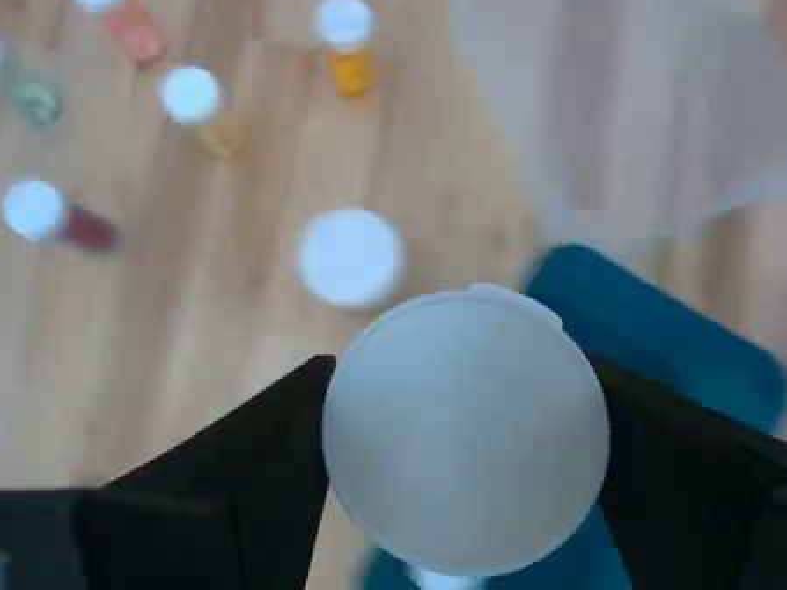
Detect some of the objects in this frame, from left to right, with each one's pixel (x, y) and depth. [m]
1. white round cap: [34, 210]; 0.259 m
2. small vial with white cap: [34, 210]; 0.259 m
3. white round cap: [189, 95]; 0.268 m
4. small vial with white cap: [191, 95]; 0.268 m
5. white round cap: [349, 258]; 0.251 m
6. white round cap: [465, 434]; 0.087 m

